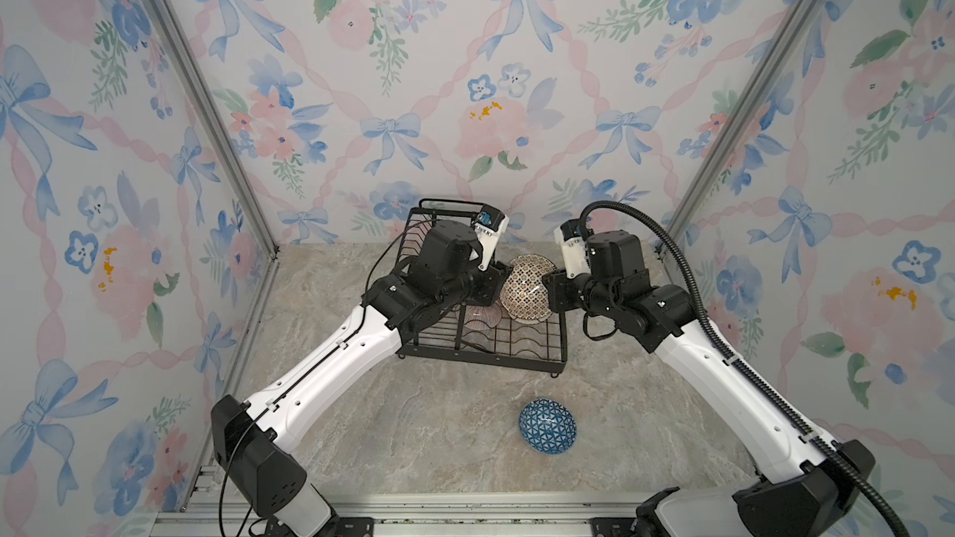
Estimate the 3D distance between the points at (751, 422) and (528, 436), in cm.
47.9
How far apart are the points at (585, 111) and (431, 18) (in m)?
0.397
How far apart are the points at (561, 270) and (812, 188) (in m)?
0.556
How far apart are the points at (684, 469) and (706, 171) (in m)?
0.716
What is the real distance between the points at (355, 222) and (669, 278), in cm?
93.9
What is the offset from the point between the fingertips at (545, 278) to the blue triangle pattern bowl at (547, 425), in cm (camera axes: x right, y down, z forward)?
3.2, 31.3, 11.4
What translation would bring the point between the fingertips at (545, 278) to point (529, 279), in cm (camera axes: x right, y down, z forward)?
-2.9, 0.2, 0.7
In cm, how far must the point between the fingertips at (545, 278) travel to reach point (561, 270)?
9.9
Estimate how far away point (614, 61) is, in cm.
86.5
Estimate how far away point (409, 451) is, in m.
0.857
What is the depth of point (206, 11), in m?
0.791
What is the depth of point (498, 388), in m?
0.949
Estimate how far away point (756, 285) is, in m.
0.910
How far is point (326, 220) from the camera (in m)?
1.194
